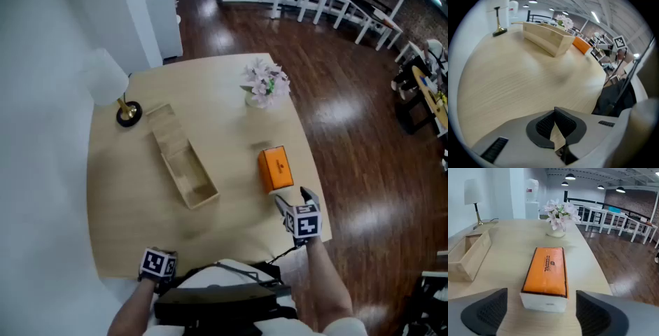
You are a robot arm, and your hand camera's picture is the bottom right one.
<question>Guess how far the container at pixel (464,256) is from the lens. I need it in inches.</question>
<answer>6.6 inches</answer>
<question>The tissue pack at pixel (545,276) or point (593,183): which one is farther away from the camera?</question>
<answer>point (593,183)</answer>
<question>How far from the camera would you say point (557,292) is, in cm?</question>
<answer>13.9 centimetres</answer>
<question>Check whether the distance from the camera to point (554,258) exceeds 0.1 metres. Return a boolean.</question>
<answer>true</answer>
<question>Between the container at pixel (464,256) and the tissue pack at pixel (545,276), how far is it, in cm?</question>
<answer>22.9 centimetres</answer>
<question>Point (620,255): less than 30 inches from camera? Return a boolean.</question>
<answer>false</answer>
